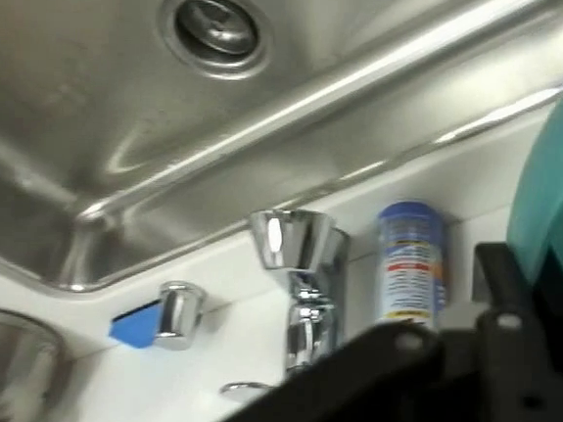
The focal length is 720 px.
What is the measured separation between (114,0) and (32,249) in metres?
0.38

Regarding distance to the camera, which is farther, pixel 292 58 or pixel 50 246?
pixel 50 246

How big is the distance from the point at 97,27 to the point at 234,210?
0.819ft

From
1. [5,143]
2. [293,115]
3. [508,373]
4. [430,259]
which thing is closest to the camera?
[508,373]

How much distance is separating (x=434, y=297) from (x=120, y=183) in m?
0.49

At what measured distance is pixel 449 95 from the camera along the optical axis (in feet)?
2.19

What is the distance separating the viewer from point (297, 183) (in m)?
0.81

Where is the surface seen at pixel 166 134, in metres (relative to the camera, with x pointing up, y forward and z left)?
(0.093, 0.903, 0.136)

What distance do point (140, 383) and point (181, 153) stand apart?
316 mm

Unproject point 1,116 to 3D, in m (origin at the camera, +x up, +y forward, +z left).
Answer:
(0.112, 0.904, 0.326)

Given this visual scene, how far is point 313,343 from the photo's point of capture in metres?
0.73

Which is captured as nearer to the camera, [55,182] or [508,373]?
[508,373]

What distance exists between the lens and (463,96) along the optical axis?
65.6 cm

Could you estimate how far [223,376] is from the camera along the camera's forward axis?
2.927 feet

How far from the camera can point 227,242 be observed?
0.84 metres

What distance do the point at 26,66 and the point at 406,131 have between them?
0.43 meters

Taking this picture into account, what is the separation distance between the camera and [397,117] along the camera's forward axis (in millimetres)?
710

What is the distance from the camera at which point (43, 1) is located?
2.472 feet

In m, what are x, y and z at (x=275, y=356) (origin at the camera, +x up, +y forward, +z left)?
(-0.171, 0.850, 0.005)

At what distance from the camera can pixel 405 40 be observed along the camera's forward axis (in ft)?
2.27

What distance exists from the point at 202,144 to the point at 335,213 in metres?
0.23

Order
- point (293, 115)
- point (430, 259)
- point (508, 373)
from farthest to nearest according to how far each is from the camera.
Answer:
1. point (293, 115)
2. point (430, 259)
3. point (508, 373)

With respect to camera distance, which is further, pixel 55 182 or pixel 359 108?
pixel 55 182
